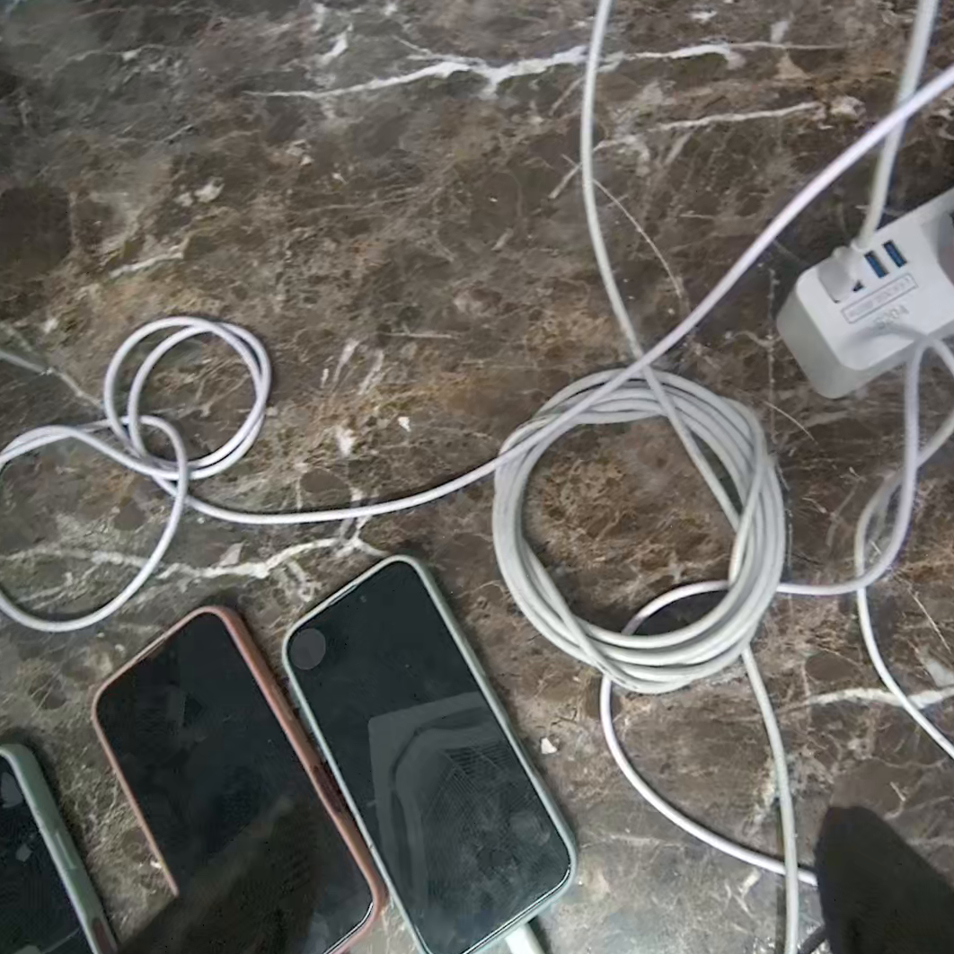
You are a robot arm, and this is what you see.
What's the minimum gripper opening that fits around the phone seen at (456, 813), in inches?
2.9 in
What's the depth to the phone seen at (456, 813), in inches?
9.9 in
